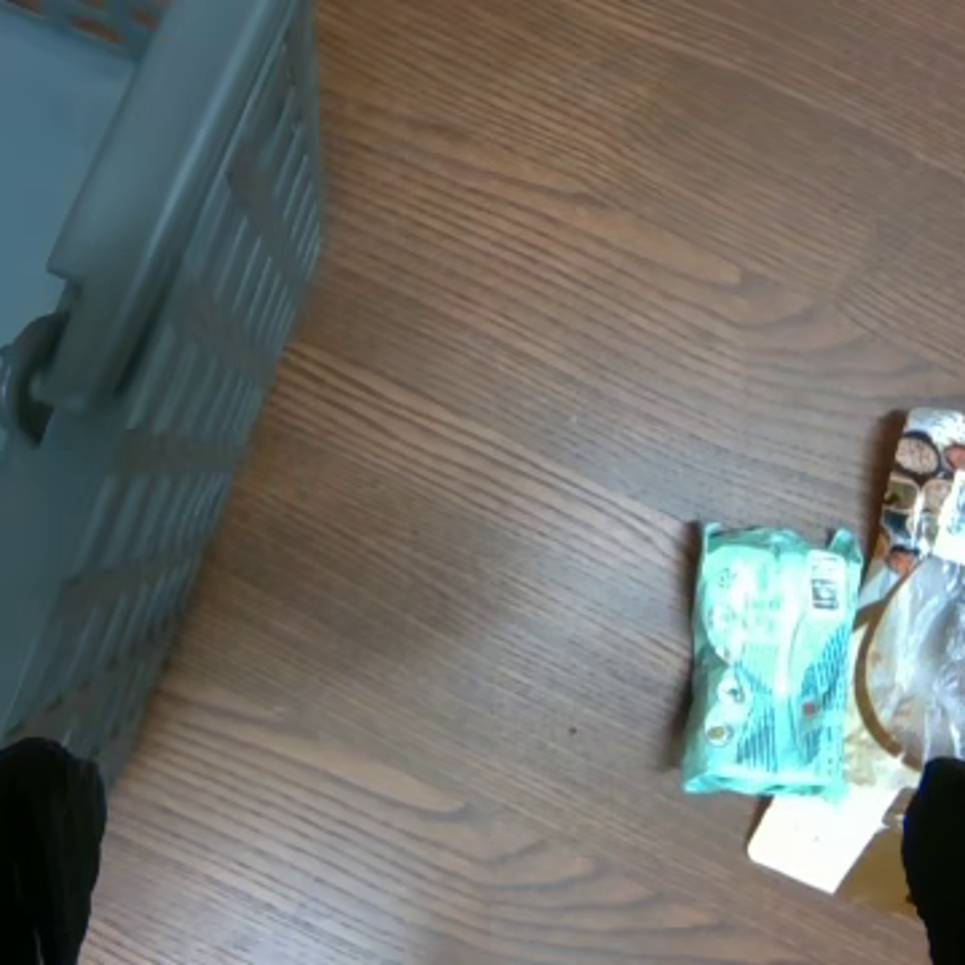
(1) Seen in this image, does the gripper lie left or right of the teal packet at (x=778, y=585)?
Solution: left
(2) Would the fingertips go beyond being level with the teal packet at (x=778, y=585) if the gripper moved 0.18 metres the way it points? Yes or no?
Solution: No
